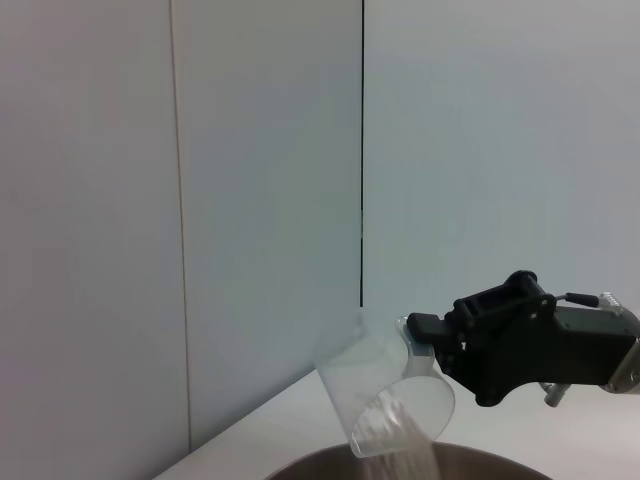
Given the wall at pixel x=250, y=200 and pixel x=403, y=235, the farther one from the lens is pixel x=403, y=235.
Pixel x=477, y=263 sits 861 millimetres from the camera.
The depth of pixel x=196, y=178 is 592 millimetres.
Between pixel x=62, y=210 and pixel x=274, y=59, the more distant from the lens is pixel x=274, y=59.
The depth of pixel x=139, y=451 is 567 millimetres.
